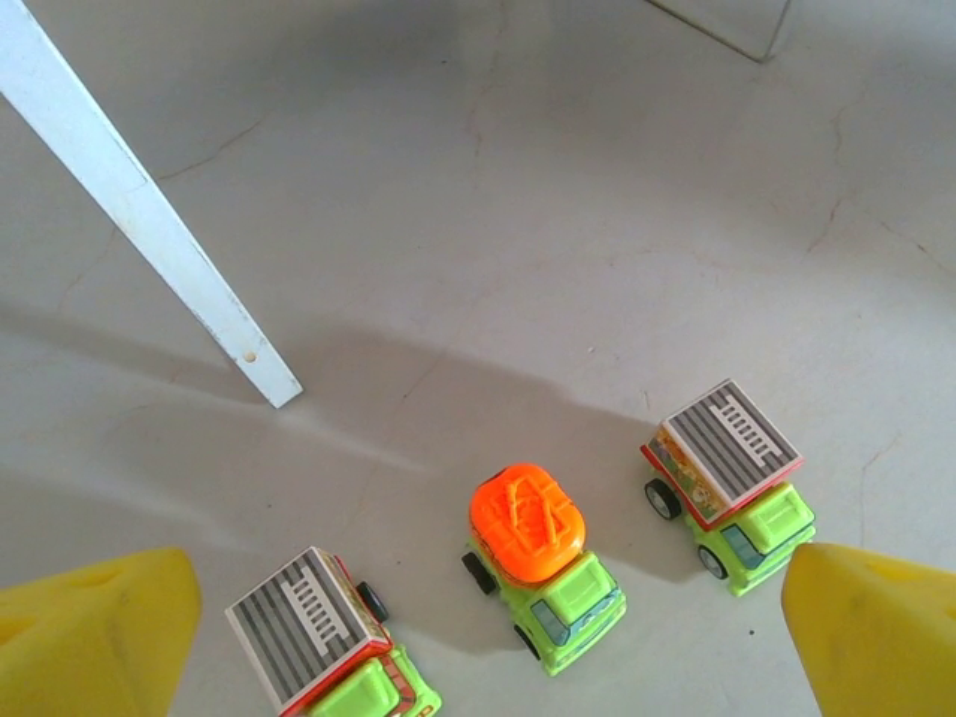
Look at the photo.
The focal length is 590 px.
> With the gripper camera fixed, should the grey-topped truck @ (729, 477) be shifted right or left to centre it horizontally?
Left.
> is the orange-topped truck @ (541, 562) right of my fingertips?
Yep.
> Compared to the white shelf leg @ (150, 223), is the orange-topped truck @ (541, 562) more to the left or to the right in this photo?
Right.
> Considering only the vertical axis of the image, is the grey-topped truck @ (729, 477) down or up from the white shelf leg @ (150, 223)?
Down.
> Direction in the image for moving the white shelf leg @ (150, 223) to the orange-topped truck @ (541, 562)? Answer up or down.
Down.
